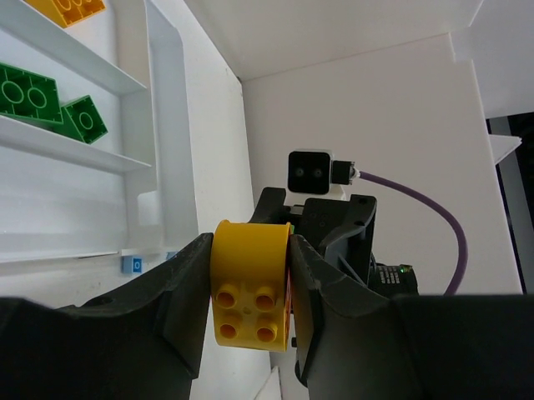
> How far are you from the green lego at <84, 125>? Measure from the fingertips. Round it.
19 cm
